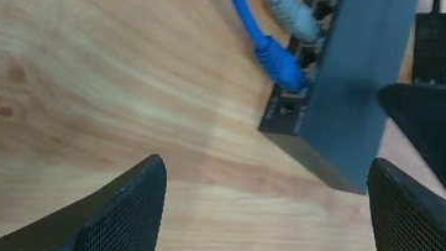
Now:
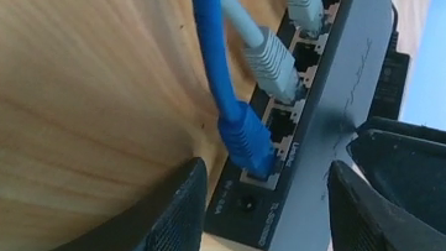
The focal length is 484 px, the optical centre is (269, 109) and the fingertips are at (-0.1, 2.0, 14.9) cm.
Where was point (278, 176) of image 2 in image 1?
[307, 89]
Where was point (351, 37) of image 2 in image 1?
out of view
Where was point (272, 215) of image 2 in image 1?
[302, 114]
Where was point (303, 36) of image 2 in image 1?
out of view
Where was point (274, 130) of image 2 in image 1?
[305, 61]
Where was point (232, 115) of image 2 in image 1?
[260, 44]
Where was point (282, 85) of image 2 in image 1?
[301, 28]
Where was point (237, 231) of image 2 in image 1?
[280, 127]
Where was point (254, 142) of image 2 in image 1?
[280, 63]
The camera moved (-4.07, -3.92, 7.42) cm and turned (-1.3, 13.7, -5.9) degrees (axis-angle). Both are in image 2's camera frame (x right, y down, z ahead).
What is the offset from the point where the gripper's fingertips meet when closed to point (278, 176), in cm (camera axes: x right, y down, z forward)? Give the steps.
Match in image 1: (307, 89)
Lens distortion: small
With the camera's turn undone = (307, 89) rotated by (1.3, -13.7, 5.9) degrees = (193, 76)
Shift in y = 76 - 176 = -100 px
Pixels from centre = 76 - 109 = -33 px
Depth = (focal length * move down - pixels from centre * move ahead) / shift = (484 * (-3.92) - (-33) * 7.42) / (-100) = (-1897.28 - (-244.86)) / (-100) = -1652.42 / (-100) = 16.5 cm
Right of the camera = (x - centre x) * depth / focal length = (278 - 269) * 16.5 / 484 = 0.3 cm
Down from the camera = (y - centre y) * depth / focal length = (176 - 109) * 16.5 / 484 = 2.3 cm
From the fingertips = (right, down, depth) - fingertips = (0.3, 2.3, 16.5) - (-0.1, 2.0, 14.9) = (0.4, 0.3, 1.6) cm
Between the fingers? maybe
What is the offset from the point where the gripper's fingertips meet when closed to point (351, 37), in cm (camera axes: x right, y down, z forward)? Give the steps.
Match in image 1: out of view, so can't triangulate
Depth ≈ 19.9 cm
Right of the camera = (x - centre x) * depth / focal length = (351 - 269) * 19.9 / 484 = 3.4 cm
Down from the camera = (y - centre y) * depth / focal length = (37 - 109) * 19.9 / 484 = -3.0 cm
From the fingertips = (right, down, depth) - fingertips = (3.4, -3.0, 19.9) - (-0.1, 2.0, 14.9) = (3.5, -5.0, 5.0) cm
Between the fingers? no
